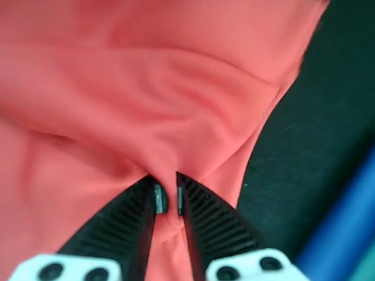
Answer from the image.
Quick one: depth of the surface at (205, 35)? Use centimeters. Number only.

13.6

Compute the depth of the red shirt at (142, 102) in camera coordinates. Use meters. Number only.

0.140

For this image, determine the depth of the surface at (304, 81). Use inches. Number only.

6.1

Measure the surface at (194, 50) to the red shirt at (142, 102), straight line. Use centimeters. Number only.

3.6

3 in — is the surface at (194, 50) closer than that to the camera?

No.

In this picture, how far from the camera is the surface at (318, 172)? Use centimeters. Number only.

16.6

